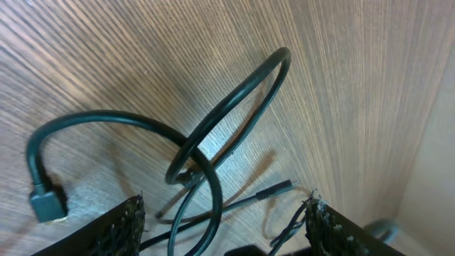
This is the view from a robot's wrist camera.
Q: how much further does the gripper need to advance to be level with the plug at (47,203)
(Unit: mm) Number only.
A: 31
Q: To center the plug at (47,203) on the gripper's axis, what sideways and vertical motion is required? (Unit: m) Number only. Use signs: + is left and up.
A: 0.106, -0.027
